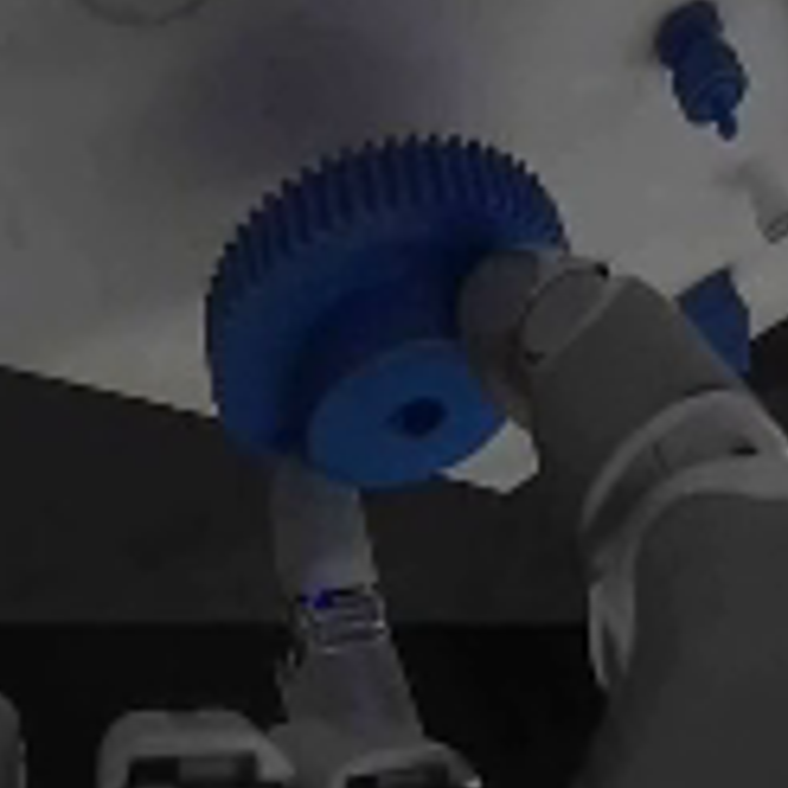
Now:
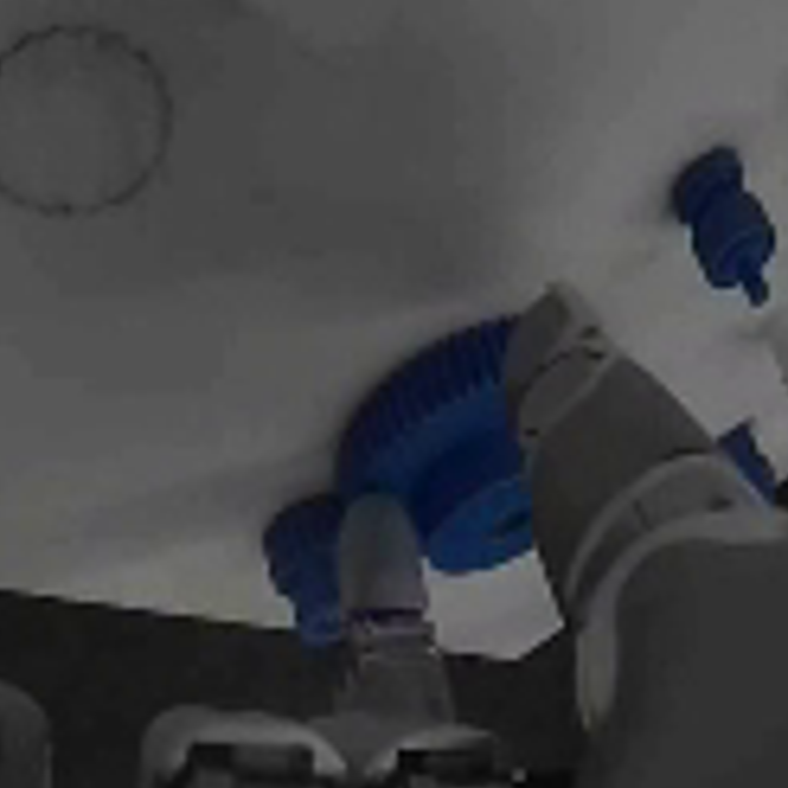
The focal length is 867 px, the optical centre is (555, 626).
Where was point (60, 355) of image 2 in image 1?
[118, 150]
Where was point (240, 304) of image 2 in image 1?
[276, 112]
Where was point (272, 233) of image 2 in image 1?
[307, 50]
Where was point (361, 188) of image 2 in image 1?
[386, 15]
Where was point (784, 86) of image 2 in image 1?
out of view
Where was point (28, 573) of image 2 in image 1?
[69, 360]
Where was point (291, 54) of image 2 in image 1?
out of view
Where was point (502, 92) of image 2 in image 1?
out of view
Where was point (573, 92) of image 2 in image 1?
out of view
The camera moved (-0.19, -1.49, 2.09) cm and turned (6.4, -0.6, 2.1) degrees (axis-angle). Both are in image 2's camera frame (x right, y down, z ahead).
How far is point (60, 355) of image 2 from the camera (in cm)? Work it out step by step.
Same point in image 1: (118, 150)
Lens distortion: too large to triangulate
Depth by eye: about 11.0 cm
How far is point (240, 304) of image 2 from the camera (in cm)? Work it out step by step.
Same point in image 1: (276, 112)
Lens distortion: too large to triangulate
Depth by eye: about 12.1 cm
